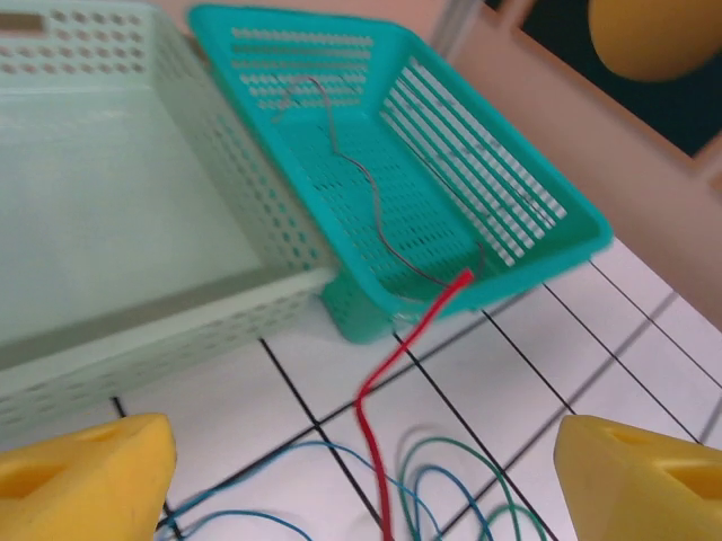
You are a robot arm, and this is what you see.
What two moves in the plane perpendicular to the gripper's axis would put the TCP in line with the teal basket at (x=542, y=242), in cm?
right 16.9 centimetres, then down 8.9 centimetres

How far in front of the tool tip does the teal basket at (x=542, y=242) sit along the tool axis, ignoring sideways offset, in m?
around 0.321 metres

